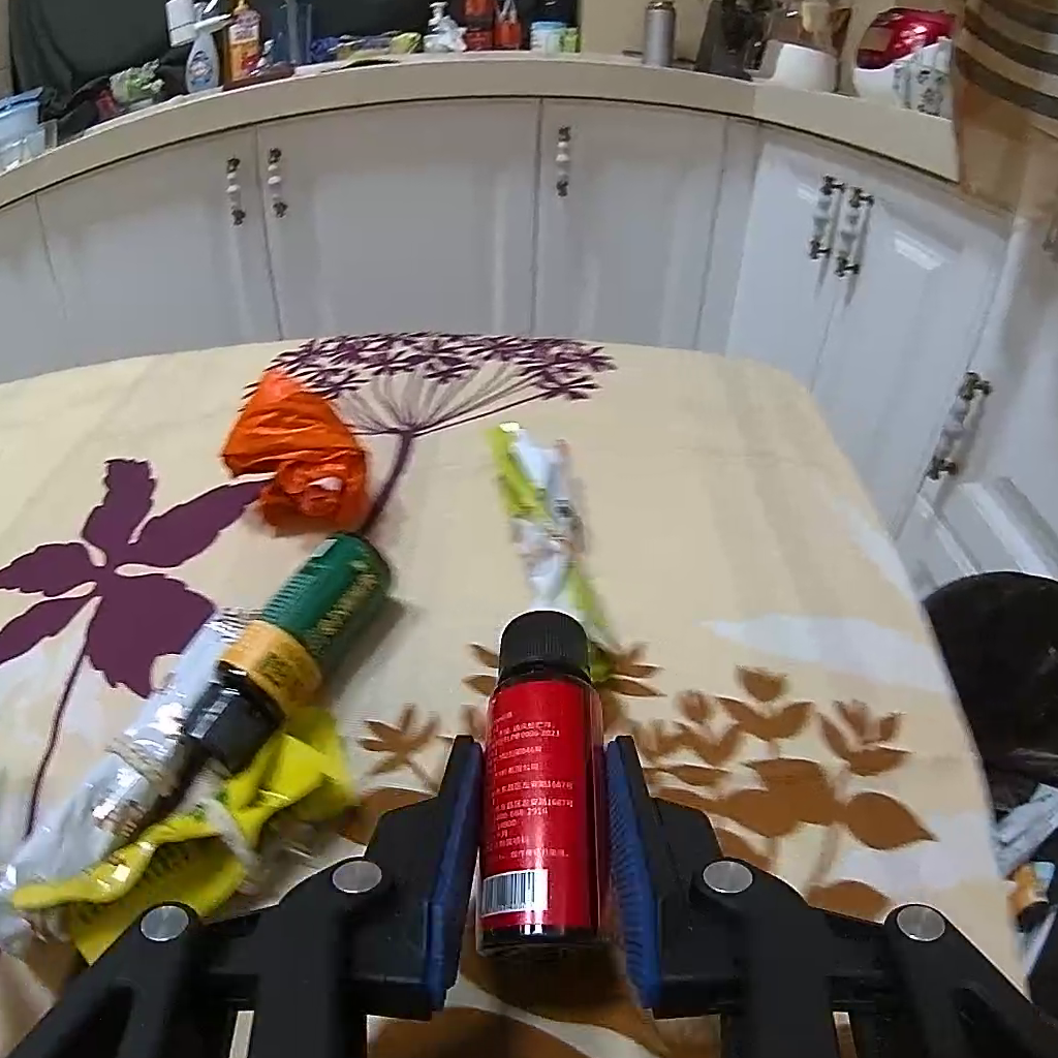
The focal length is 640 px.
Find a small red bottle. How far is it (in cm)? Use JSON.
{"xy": [540, 896], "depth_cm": 9.2}
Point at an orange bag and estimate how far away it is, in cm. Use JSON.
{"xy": [287, 434], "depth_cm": 18.1}
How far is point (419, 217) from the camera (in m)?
0.846
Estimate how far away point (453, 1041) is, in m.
0.099
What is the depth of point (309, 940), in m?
0.064
